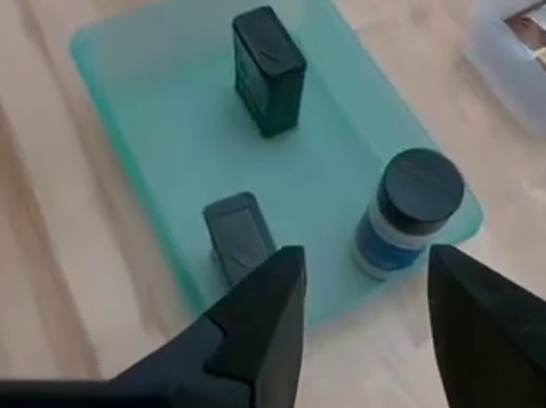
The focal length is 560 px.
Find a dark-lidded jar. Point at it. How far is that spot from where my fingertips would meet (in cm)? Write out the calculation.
Where the fingertips would meet: at (367, 263), depth ~ 10.9 cm
Dark-lidded jar: at (421, 186), depth ~ 29.9 cm
Ahead = object depth - fingertip depth = 29.9 - 10.9 = 19.0 cm
Right of the fingertips ~ 4.8 cm
Down from the fingertips ~ -0.9 cm
Total distance = sqrt(ahead**2 + right**2 + down**2) = sqrt(19.0**2 + 4.8**2 + (-0.9)**2) = 19.6 cm
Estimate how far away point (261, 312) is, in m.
0.07
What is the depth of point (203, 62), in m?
0.46
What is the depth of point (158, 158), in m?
0.41
